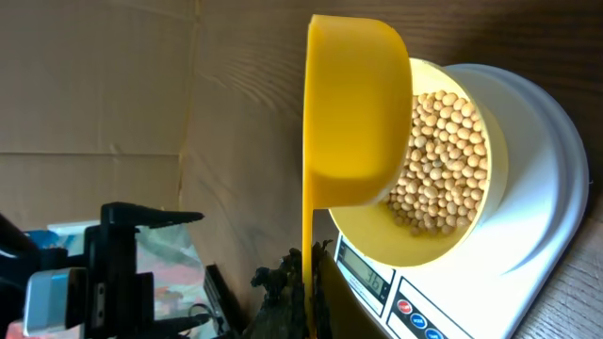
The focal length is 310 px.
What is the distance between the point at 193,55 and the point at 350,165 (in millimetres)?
855

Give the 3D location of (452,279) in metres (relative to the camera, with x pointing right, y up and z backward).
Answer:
(0.104, -0.075, -0.204)

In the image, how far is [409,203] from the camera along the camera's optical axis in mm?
205

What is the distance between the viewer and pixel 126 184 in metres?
0.86

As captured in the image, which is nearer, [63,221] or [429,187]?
[429,187]

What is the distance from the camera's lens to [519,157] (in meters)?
0.16

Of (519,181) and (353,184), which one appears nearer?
(353,184)

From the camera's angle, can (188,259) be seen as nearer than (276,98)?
No

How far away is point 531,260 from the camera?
0.17 m

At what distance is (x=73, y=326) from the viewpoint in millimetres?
222

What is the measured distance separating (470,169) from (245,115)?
16.76 inches

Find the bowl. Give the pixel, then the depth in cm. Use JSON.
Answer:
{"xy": [414, 247], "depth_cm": 18.5}

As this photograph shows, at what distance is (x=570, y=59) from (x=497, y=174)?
92mm

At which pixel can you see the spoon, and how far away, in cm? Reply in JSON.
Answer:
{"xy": [353, 112], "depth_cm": 8.9}

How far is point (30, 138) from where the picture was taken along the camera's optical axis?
0.72m

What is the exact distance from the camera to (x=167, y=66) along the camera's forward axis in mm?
812

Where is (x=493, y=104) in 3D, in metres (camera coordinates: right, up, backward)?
(0.107, 0.035, -0.167)

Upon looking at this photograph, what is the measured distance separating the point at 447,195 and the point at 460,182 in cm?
1.2

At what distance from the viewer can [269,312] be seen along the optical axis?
66mm
